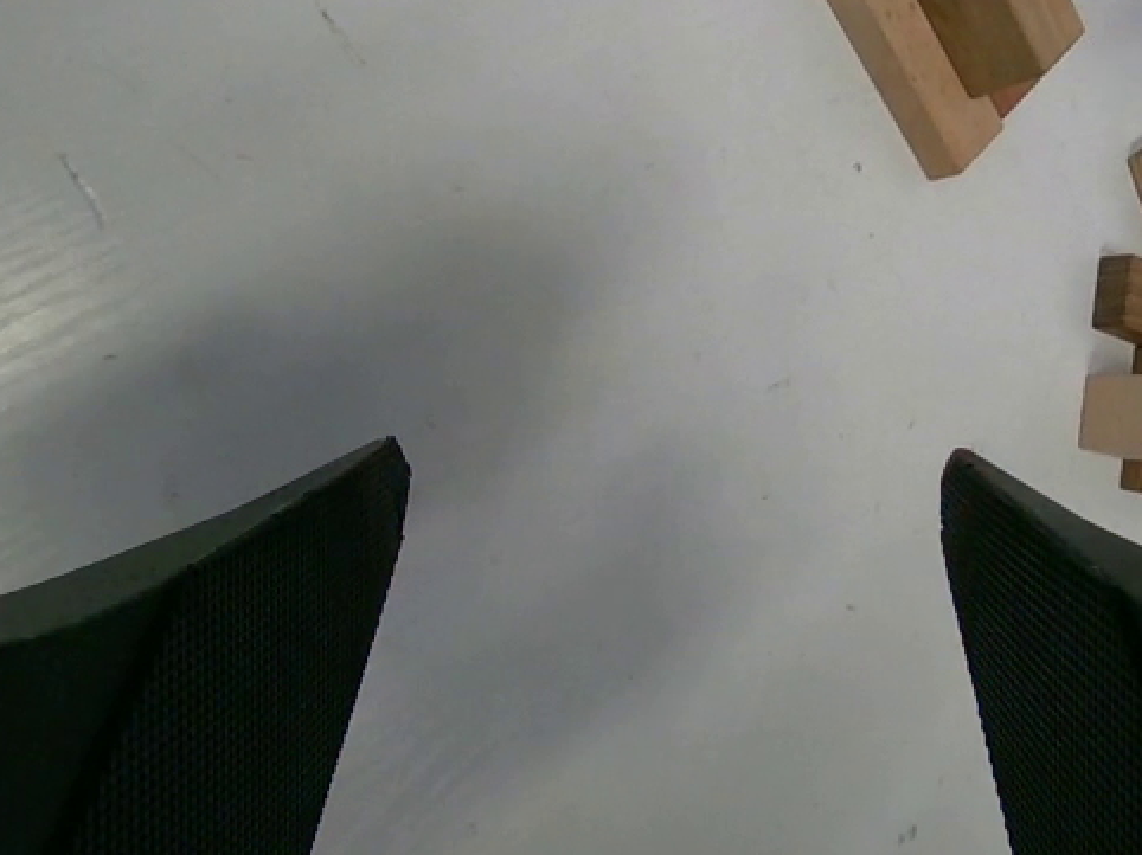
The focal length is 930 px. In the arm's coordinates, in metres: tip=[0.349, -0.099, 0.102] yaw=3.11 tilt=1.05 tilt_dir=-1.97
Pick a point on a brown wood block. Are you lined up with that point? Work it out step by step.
Brown wood block: pixel (948, 124)
Spot straight below the gripper: (478, 443)
Error right in the image: about 0.152 m
Error up in the image: about 0.105 m
Image right, in the arm's axes = (cos(yaw), sin(yaw)) = (cos(3.11), sin(3.11)) = (-1.000, 0.032)
Image up, in the arm's axes = (-sin(yaw), cos(yaw)) = (-0.032, -1.000)
Move = error right * image right + error up * image up = 0.152 * (-1.000, 0.032) + 0.105 * (-0.032, -1.000) = (-0.155, -0.100) m
Target = tip + move = (0.349, -0.099) + (-0.155, -0.100) = (0.194, -0.199) m
Distance to move = sqrt((-0.155)^2 + (-0.100)^2) = 0.184 m
Lined up (within 0.02 m)? 0.184 >= 0.02, so no
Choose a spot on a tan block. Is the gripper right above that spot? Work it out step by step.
Tan block: pixel (1138, 418)
Spot straight below the gripper: (478, 443)
Error right in the image: about 0.244 m
Error up in the image: about 0.008 m
Image right, in the arm's axes = (cos(yaw), sin(yaw)) = (cos(3.11), sin(3.11)) = (-1.000, 0.032)
Image up, in the arm's axes = (-sin(yaw), cos(yaw)) = (-0.032, -1.000)
Move = error right * image right + error up * image up = 0.244 * (-1.000, 0.032) + 0.008 * (-0.032, -1.000) = (-0.244, 0.000) m
Target = tip + move = (0.349, -0.099) + (-0.244, 0.000) = (0.105, -0.099) m
Distance to move = sqrt((-0.244)^2 + 0.000^2) = 0.244 m
Lined up (within 0.02 m)? 0.244 >= 0.02, so no
